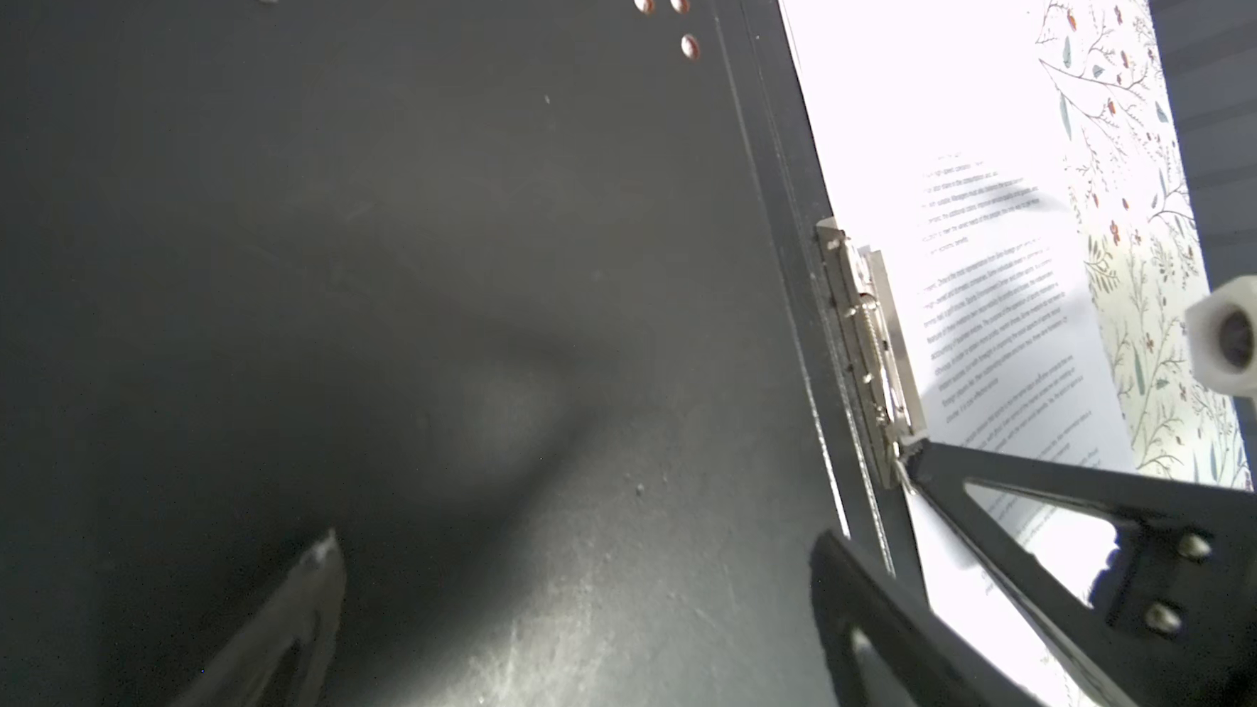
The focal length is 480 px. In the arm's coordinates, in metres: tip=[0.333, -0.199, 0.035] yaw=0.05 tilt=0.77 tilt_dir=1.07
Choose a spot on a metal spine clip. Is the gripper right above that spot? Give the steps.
Metal spine clip: at (856, 273)
Where the gripper would land: (527, 530)
Gap right in the image ≈ 0.135 m
Gap up in the image ≈ 0.070 m
Image right, in the arm's axes = (cos(yaw), sin(yaw)) = (cos(0.05), sin(0.05)) = (0.999, 0.050)
Image up, in the arm's axes = (-sin(yaw), cos(yaw)) = (-0.050, 0.999)
Move = gap right × image right + gap up × image up = 0.135 × (0.999, 0.050) + 0.070 × (-0.050, 0.999) = (0.131, 0.077) m
Goal = tip + move = (0.333, -0.199) + (0.131, 0.077) = (0.464, -0.122) m
Distance to move = √(0.131² + 0.077²) = 0.152 m
Lined up (within 0.02 m)? 0.152 ≥ 0.02, so no
